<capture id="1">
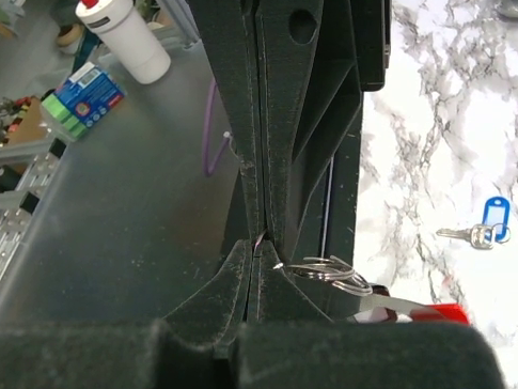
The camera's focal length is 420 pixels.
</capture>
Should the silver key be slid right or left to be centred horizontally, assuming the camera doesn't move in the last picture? Left
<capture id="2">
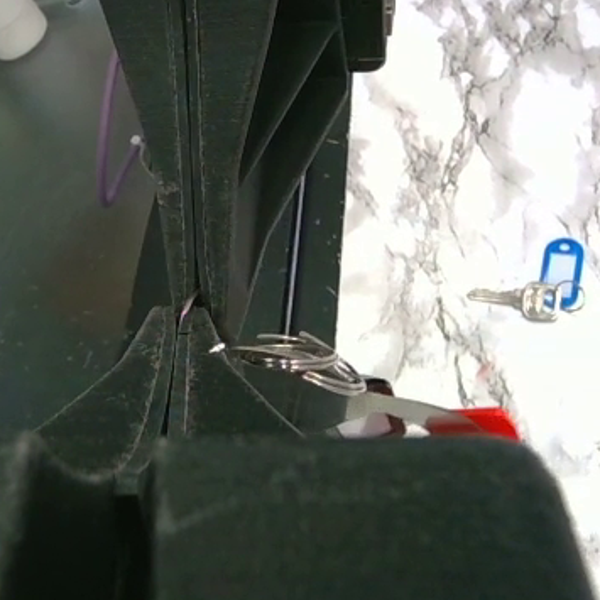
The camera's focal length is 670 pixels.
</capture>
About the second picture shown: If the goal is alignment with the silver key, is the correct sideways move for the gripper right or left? Right
